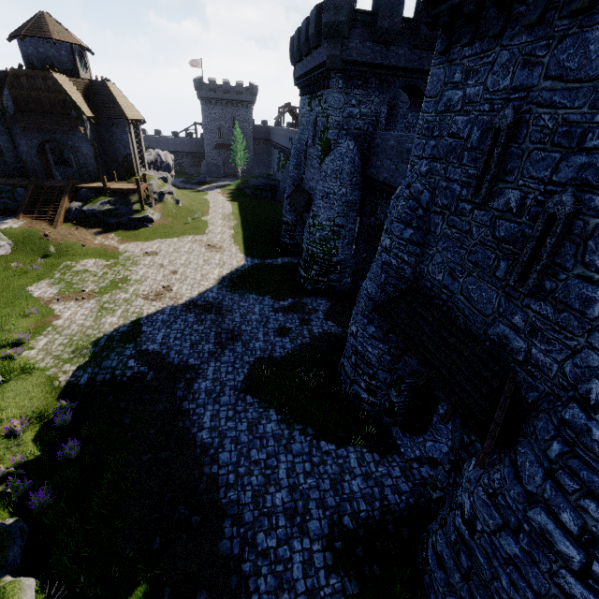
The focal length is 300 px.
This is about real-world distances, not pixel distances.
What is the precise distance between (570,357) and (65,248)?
103 feet

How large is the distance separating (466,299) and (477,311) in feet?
1.58

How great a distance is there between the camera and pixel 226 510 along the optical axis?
384 inches

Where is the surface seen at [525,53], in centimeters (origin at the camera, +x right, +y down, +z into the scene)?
(481, -523, 637)

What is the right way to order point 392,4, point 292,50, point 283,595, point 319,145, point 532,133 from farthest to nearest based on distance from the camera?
point 292,50 > point 319,145 > point 392,4 > point 283,595 > point 532,133

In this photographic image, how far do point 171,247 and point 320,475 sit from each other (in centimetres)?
2372

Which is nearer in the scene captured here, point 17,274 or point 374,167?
point 374,167

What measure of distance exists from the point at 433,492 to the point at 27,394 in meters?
16.1

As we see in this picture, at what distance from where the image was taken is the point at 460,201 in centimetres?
834

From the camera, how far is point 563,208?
18.6 feet

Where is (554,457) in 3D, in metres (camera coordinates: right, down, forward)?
(4.71, 2.91, 5.54)

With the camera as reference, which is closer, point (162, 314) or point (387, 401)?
point (387, 401)

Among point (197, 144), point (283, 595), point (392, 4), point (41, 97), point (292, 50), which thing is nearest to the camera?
point (283, 595)

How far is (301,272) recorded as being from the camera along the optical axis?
23.8m

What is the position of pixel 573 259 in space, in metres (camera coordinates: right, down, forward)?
(5.17, -0.75, 5.66)

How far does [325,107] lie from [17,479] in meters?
23.2

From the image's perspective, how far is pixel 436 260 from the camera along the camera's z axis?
9.45 metres

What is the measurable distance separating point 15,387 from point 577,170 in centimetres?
1915

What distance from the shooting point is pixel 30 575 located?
7.93 meters

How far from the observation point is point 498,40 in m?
6.98

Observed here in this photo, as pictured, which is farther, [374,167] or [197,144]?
[197,144]

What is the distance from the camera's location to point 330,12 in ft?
51.3

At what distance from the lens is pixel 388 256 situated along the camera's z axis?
11.2 m
